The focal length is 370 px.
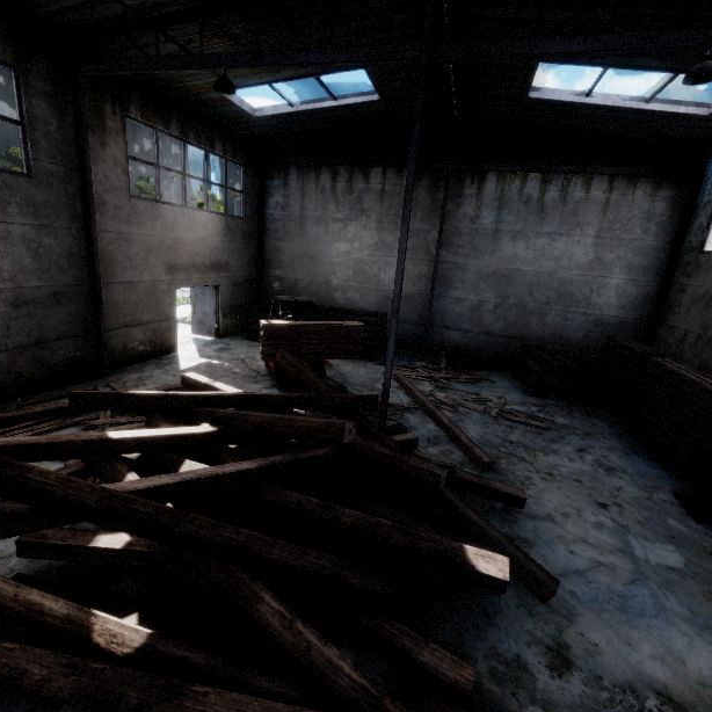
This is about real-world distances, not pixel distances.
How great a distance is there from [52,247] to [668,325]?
18.0m

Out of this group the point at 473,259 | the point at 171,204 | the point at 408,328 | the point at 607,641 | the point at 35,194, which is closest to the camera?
the point at 607,641

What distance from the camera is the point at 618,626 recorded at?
430 centimetres

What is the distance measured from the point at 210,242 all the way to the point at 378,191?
683 centimetres

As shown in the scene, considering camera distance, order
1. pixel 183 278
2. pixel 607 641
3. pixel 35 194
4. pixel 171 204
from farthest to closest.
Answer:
pixel 183 278
pixel 171 204
pixel 35 194
pixel 607 641

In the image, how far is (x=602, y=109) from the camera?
10.1 metres

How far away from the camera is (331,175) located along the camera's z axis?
15.2 metres

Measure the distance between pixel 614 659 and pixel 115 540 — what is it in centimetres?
551

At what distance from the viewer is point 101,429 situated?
7.36 metres

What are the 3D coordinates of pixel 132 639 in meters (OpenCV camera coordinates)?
(-1.98, 2.52, 3.36)

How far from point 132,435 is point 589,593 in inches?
248

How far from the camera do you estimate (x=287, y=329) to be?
30.0ft

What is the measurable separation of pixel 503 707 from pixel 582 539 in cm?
308

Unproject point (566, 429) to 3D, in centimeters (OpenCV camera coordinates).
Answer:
(542, 188, 950)

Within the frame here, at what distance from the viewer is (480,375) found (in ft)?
44.3

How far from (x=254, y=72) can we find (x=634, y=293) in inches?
555

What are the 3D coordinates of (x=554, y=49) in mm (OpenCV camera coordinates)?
(3154, -4860, 5771)

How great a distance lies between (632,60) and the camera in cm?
773

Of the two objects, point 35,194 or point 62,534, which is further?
point 35,194

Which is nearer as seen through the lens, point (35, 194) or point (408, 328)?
point (35, 194)

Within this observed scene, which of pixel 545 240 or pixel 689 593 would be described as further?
pixel 545 240

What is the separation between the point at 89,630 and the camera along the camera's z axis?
3414 millimetres

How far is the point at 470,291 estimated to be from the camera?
14.7 m
